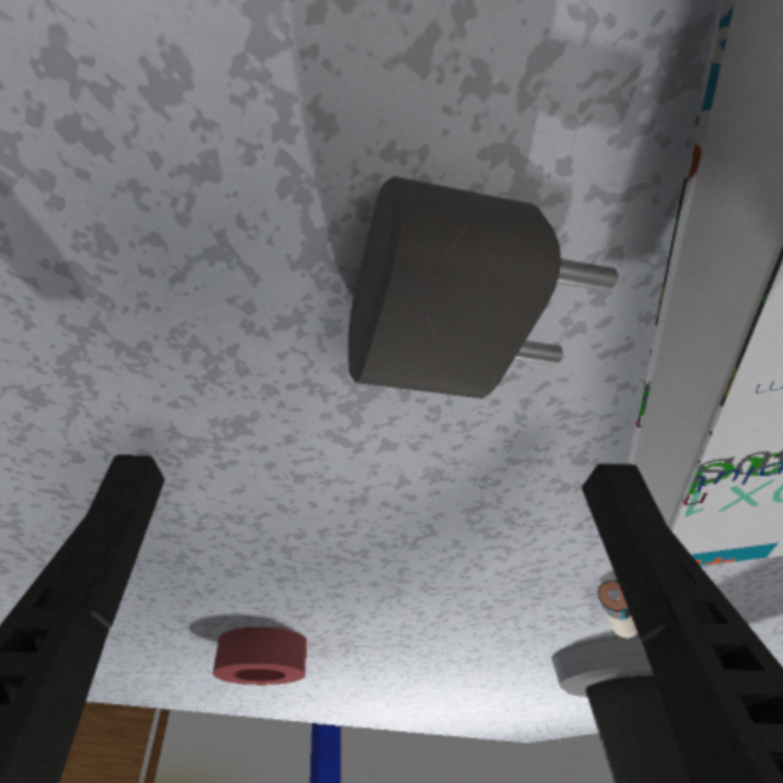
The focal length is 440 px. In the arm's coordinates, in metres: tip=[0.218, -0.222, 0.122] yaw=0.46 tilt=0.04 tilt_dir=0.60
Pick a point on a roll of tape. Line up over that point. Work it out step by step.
Roll of tape: pixel (260, 654)
Where the gripper would land: (368, 402)
Error right in the picture ≈ -0.056 m
Error up in the picture ≈ -0.199 m
Picture right, in the arm's axes = (cos(yaw), sin(yaw)) = (cos(0.46), sin(0.46)) = (0.896, 0.444)
Picture up, in the arm's axes = (-sin(yaw), cos(yaw)) = (-0.444, 0.896)
Move = error right * picture right + error up * picture up = -0.056 * (0.896, 0.444) + (-0.199) * (-0.444, 0.896) = (0.038, -0.203) m
Target = tip + move = (0.218, -0.222) + (0.038, -0.203) = (0.256, -0.425) m
Length of the move = sqrt(0.038^2 + (-0.203)^2) = 0.207 m
Lined up before moving (within 0.02 m)? 0.207 >= 0.02, so no
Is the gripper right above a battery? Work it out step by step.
Battery: pixel (616, 609)
Where the gripper would land: (368, 402)
Error right in the picture ≈ 0.122 m
Error up in the picture ≈ -0.135 m
Picture right, in the arm's axes = (cos(yaw), sin(yaw)) = (cos(0.46), sin(0.46)) = (0.896, 0.444)
Picture up, in the arm's axes = (-sin(yaw), cos(yaw)) = (-0.444, 0.896)
Move = error right * picture right + error up * picture up = 0.122 * (0.896, 0.444) + (-0.135) * (-0.444, 0.896) = (0.169, -0.067) m
Target = tip + move = (0.218, -0.222) + (0.169, -0.067) = (0.387, -0.289) m
Length of the move = sqrt(0.169^2 + (-0.067)^2) = 0.182 m
Lined up (within 0.02 m)? 0.182 >= 0.02, so no
